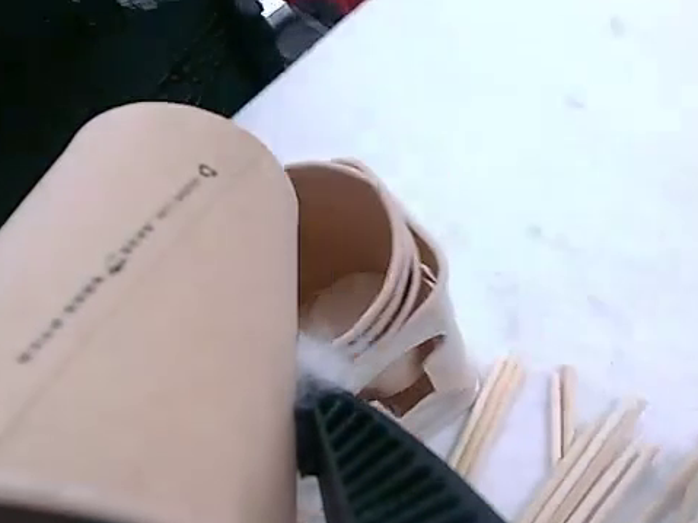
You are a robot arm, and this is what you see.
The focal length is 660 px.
Input: What's the z-distance of the spot at (322,206) from the camera, in inches? No need to be exact.
Output: The photo places the spot at (322,206) at a depth of 9 inches.
Input: Measured from the camera, is the spot at (617,241) farther than the spot at (16,64)? True or false?
Output: false
Input: Let me know how far beyond the spot at (451,496) the spot at (569,386) sits along the viewing direction. Measure in inches. No need to be exact.
Output: Relative to the spot at (451,496), the spot at (569,386) is further back by 9 inches.
Input: Compute the depth of the spot at (488,300) in camera coordinates. Measure in inches. No need to be exact.
Output: Looking through the camera, the spot at (488,300) is about 15 inches away.
Input: Let me know the depth of the spot at (536,126). Measure in inches. No need to be exact.
Output: The distance from the camera to the spot at (536,126) is 16 inches.
Input: Find the distance between the spot at (322,206) and the spot at (536,126). Measure in inches. No need to be exact.
Output: As the crow flies, the spot at (322,206) to the spot at (536,126) is 9 inches.
